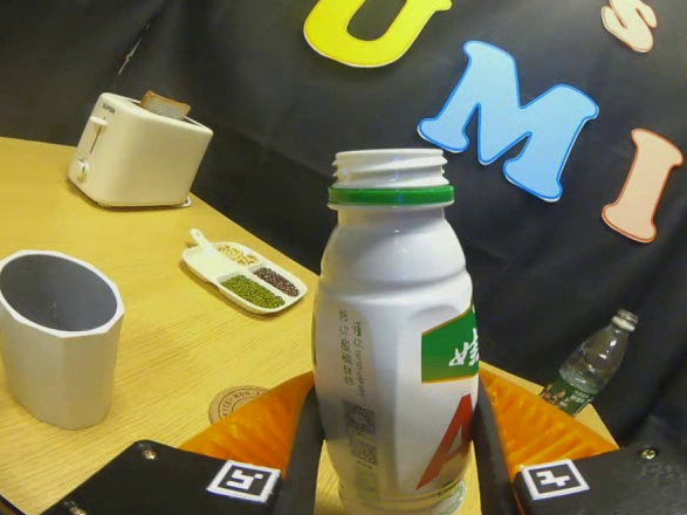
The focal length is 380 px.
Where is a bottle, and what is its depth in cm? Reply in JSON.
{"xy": [391, 321], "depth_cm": 9.4}
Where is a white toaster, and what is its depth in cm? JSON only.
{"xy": [142, 148], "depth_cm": 45.1}
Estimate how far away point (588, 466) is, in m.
0.064
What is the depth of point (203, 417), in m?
0.218
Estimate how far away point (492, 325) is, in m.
0.768
